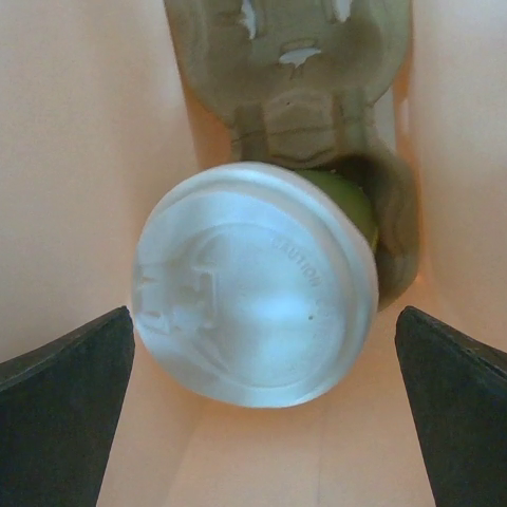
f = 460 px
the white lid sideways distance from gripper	0.3 centimeters to the left
